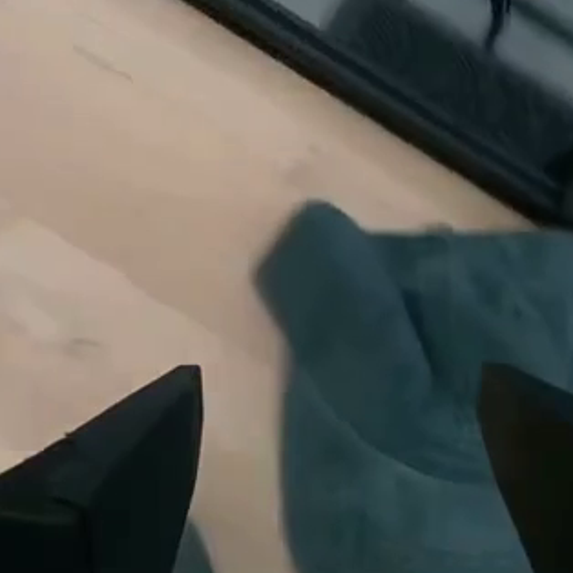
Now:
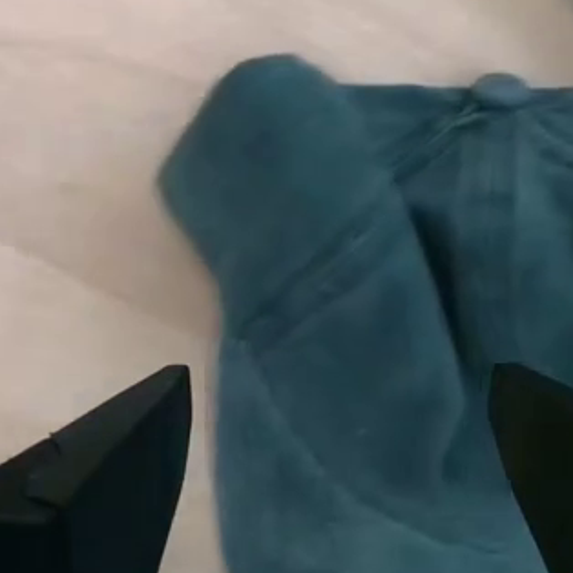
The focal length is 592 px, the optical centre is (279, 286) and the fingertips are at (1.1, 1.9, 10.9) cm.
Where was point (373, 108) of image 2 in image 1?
[372, 238]
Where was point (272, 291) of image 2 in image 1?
[318, 334]
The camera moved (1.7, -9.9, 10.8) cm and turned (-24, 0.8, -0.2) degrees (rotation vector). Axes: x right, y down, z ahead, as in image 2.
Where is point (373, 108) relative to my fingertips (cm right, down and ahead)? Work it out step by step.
Match in image 1: (372, 238)
Lens distortion: small
Corrected for the turn = (372, 238) rotated by (24, -0.8, 0.2) degrees = (376, -36)
Disparity in y = -36 - 108 = -144 px
Pixels from centre = -36 - 286 = -322 px
Depth = (focal length * move down - pixels from centre * move ahead) / disparity = (592 * (-9.9) - (-322) * 10.8) / (-144) = (-5860.8 - (-3477.6)) / (-144) = -2383.2 / (-144) = 16.5 cm
Right of the camera = (x - centre x) * depth / focal length = (373 - 279) * 16.5 / 592 = 2.6 cm
Down from the camera = (y - centre y) * depth / focal length = (108 - 286) * 16.5 / 592 = -5.0 cm
Offset = (right, down, depth) - fingertips = (2.6, -5.0, 16.5) - (1.1, 1.9, 10.9) = (1.5, -6.9, 5.6) cm
Between the fingers? no
